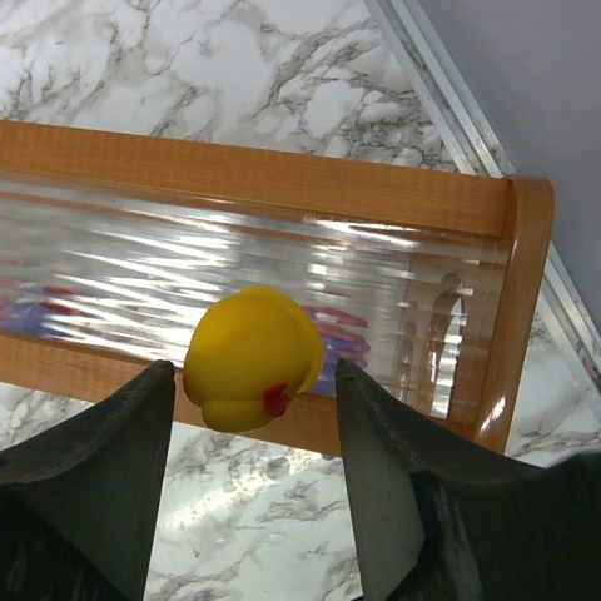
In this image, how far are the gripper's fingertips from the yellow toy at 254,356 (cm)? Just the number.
2.0
